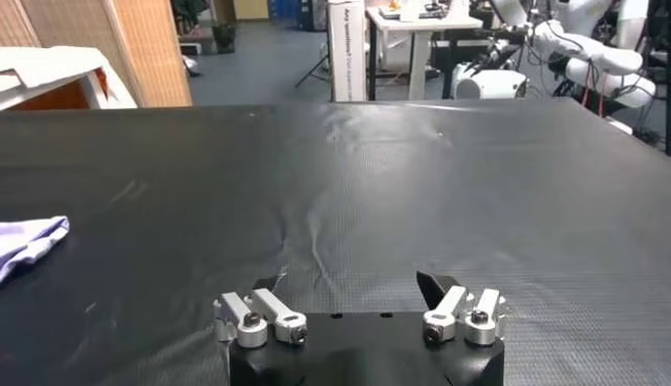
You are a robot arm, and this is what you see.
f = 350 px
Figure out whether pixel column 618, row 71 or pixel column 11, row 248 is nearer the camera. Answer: Pixel column 11, row 248.
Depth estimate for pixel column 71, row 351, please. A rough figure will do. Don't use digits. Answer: Two hundred nineteen millimetres.
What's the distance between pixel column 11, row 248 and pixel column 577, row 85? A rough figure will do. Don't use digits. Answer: Two thousand one hundred ninety-four millimetres.
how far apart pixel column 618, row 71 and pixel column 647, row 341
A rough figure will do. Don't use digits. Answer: One thousand five hundred seventy-five millimetres.
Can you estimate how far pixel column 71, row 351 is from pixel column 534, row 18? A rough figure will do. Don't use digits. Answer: One thousand six hundred fifty-three millimetres.
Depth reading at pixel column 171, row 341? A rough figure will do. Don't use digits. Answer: Two hundred twenty-two millimetres.
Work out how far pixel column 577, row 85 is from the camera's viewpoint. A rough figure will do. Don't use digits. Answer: One thousand seven hundred fifty-six millimetres.
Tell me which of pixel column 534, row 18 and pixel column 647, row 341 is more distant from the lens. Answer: Pixel column 534, row 18.
